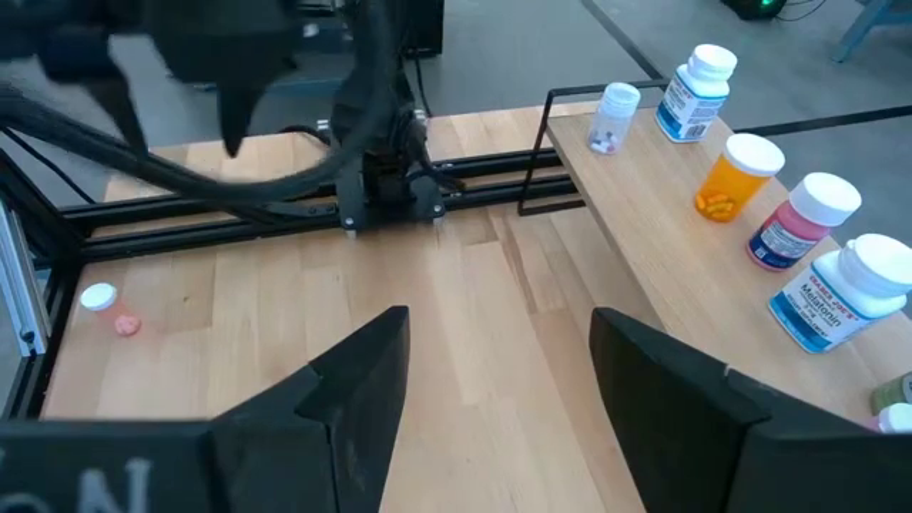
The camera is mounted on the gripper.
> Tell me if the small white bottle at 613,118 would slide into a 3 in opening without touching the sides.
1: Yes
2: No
1
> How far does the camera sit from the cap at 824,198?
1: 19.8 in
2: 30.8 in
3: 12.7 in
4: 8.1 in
3
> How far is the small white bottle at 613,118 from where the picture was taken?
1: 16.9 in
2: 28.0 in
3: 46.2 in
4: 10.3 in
1
